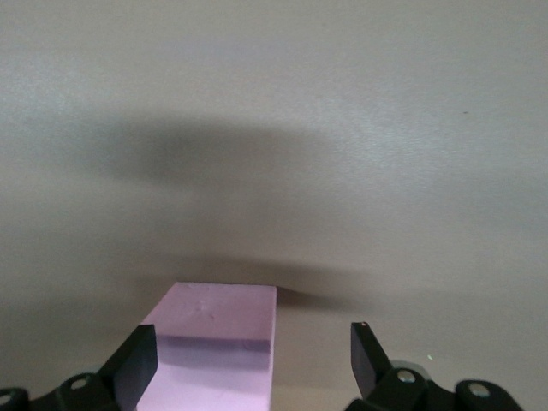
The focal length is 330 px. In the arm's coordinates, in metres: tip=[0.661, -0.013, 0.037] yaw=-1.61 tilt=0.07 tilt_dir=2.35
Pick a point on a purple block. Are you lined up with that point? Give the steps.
Purple block: pixel (214, 327)
Where the gripper would land: (254, 327)
Error right in the picture ≈ -0.018 m
Error up in the picture ≈ 0.002 m
Picture right, in the arm's axes = (cos(yaw), sin(yaw)) = (cos(-1.61), sin(-1.61)) = (-0.039, -0.999)
Picture up, in the arm's axes = (-sin(yaw), cos(yaw)) = (0.999, -0.039)
Move = error right × picture right + error up × picture up = -0.018 × (-0.039, -0.999) + 0.002 × (0.999, -0.039) = (0.003, 0.018) m
Target = tip + move = (0.661, -0.013) + (0.003, 0.018) = (0.664, 0.005) m
Distance to move = √(0.003² + 0.018²) = 0.018 m
Lined up (within 0.02 m)? 0.018 < 0.02, so yes
